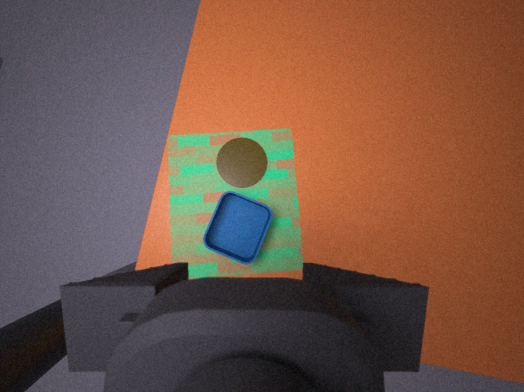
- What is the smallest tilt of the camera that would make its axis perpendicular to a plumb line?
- 83°
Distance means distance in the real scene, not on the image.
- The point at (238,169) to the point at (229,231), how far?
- 12.5 cm
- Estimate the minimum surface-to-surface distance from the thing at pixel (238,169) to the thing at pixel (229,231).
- 1.4 cm
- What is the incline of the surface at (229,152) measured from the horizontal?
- 0°
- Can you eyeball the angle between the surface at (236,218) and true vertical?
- 90°
